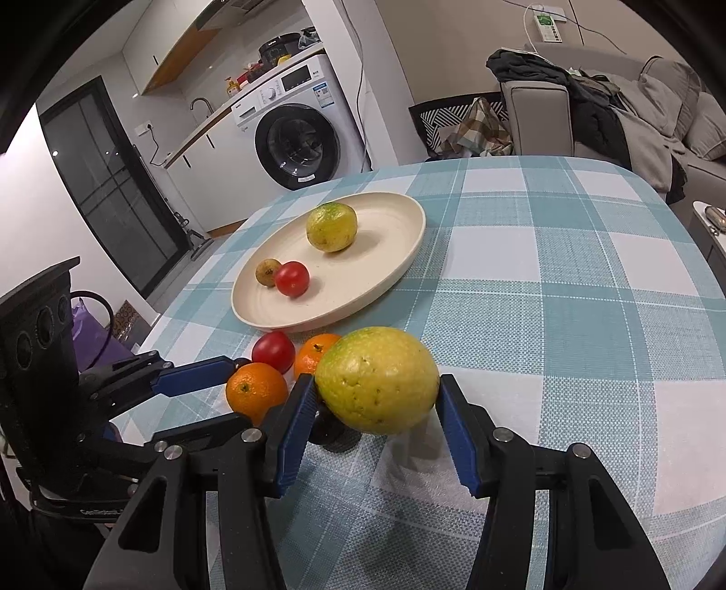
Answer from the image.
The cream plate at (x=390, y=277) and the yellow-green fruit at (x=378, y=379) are 0.098 metres apart.
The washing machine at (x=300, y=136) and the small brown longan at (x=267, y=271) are 1.396 metres apart.
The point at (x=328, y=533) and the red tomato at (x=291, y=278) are 0.190 metres apart.
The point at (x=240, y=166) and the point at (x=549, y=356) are 1.836 metres apart.
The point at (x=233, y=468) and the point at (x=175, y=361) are 0.275 metres apart.
